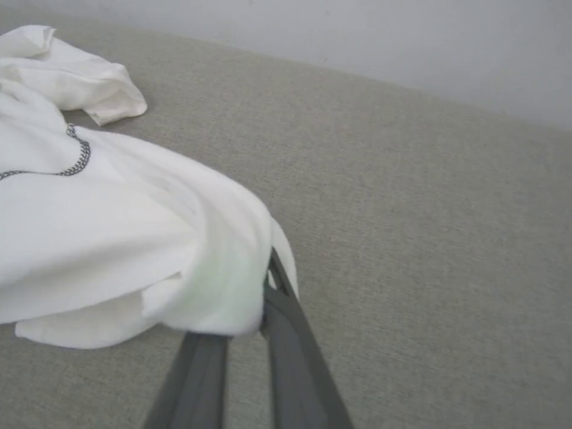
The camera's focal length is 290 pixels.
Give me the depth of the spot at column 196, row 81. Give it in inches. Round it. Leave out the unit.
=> 11
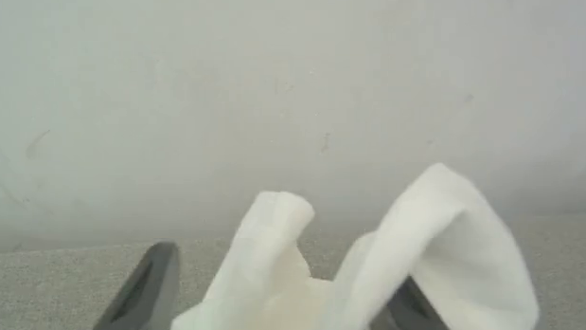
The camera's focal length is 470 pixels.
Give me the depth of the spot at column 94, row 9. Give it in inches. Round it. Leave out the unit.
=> 12
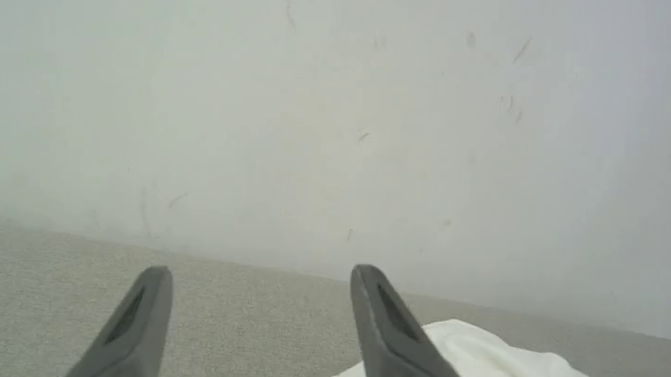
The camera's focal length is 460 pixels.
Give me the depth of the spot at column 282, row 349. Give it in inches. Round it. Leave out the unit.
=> 13
